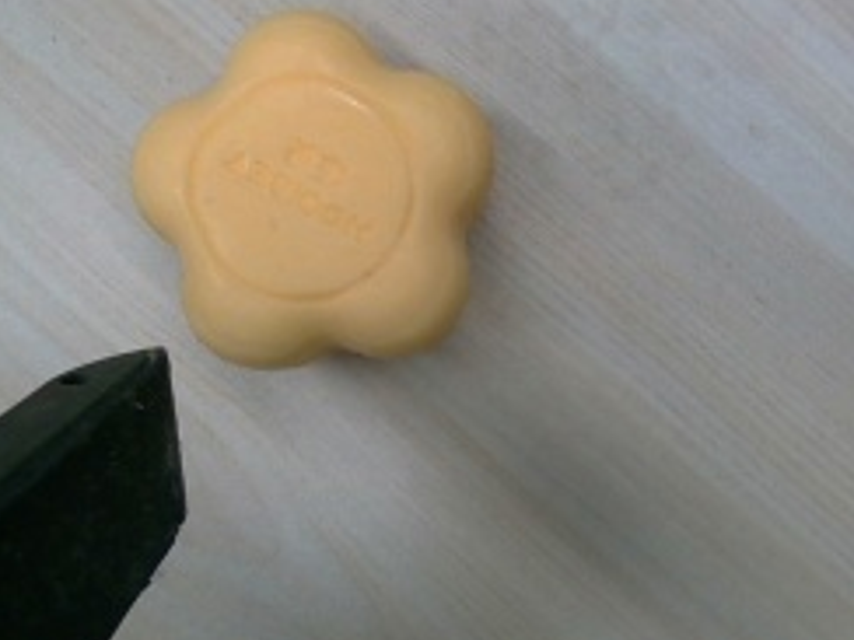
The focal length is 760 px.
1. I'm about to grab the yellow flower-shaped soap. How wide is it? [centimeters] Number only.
6.0
